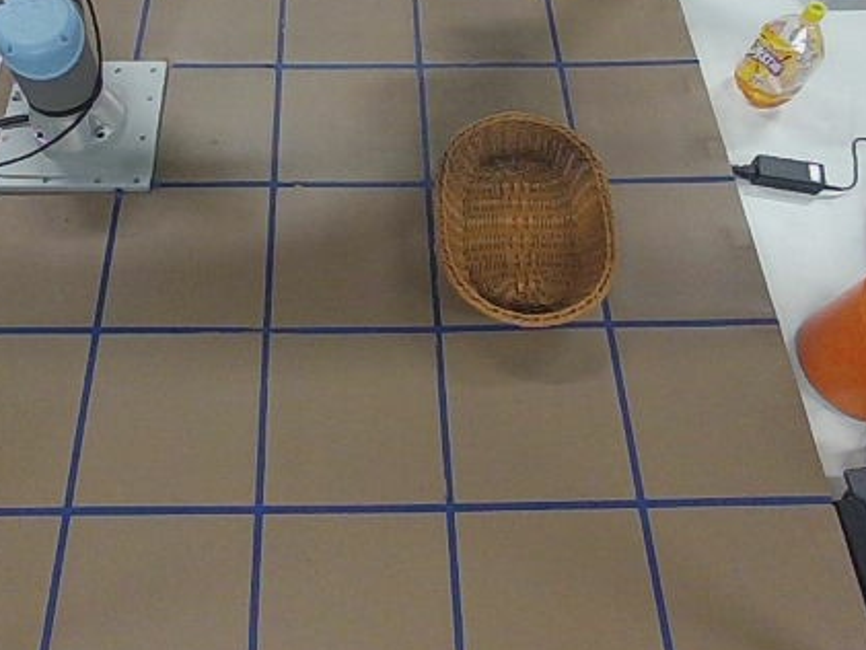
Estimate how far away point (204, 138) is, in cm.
122.3
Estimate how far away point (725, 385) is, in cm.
101.6
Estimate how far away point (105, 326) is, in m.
1.068
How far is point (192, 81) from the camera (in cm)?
128.3
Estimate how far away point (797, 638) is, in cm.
87.0
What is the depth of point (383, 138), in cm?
122.3
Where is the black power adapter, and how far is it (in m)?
(799, 173), 1.255 m
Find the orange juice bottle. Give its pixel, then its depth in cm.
(782, 58), 126.0 cm
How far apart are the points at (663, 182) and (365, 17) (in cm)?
57.6
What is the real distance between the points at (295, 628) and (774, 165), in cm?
102.4
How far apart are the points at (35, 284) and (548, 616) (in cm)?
80.4
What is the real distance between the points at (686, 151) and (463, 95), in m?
0.361
